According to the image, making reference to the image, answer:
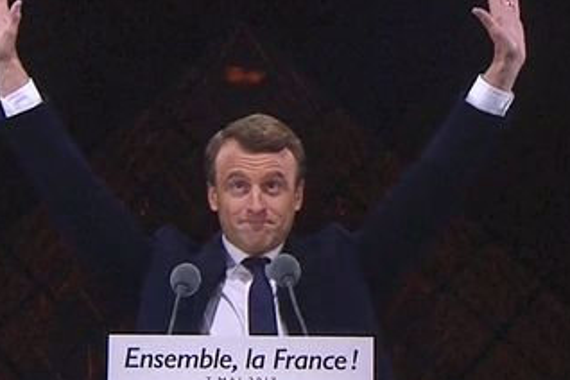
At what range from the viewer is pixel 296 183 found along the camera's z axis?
578cm

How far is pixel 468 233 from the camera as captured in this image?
805 centimetres

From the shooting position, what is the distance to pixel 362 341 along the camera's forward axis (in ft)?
14.6

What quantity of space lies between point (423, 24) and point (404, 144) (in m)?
0.31

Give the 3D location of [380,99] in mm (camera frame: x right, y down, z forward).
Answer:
(247, -233, 8081)

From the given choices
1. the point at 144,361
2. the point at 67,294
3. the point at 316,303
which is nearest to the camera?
the point at 144,361

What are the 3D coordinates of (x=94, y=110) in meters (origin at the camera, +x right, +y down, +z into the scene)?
(-0.49, -0.21, 8.06)

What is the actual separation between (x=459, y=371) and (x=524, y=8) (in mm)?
964

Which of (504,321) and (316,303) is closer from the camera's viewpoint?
(316,303)

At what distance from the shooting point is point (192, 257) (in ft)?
18.9

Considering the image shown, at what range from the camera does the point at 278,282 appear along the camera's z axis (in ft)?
16.9

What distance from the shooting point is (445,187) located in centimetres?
585

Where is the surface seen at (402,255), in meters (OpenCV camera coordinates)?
(0.22, 0.12, 5.90)

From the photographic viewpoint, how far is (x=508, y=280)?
796 centimetres

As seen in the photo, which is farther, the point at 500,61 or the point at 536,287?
the point at 536,287

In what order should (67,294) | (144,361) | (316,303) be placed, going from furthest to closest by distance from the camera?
(67,294)
(316,303)
(144,361)

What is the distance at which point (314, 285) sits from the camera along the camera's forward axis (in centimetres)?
566

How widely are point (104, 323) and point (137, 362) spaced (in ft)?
11.3

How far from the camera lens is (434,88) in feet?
26.4

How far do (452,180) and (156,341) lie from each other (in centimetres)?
150

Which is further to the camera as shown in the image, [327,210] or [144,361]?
[327,210]

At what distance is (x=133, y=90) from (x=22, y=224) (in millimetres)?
461

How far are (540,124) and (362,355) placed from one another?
3.60 meters
